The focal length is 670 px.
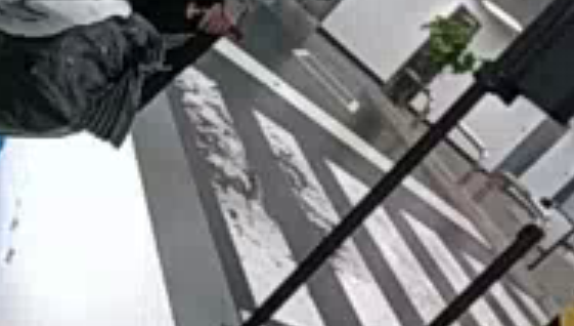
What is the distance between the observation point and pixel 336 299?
3.031 metres

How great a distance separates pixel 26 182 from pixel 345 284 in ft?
9.269

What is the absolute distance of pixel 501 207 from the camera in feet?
24.090

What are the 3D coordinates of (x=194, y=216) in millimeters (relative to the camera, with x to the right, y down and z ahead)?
(-359, 215, 2714)

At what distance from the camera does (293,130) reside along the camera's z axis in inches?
202.04

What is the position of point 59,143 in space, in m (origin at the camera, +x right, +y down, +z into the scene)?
(-0.215, -0.019, 0.661)

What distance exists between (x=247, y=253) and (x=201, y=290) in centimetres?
50.2

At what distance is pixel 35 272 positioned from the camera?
0.490 m

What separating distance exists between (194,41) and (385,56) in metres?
4.818

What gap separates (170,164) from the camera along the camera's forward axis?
2.986 meters

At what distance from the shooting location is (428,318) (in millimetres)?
3821

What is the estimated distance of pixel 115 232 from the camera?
1.977 ft

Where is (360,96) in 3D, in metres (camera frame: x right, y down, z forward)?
(0.779, -0.684, 6.892)

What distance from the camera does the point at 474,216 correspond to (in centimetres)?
739.6

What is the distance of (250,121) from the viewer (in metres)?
4.503
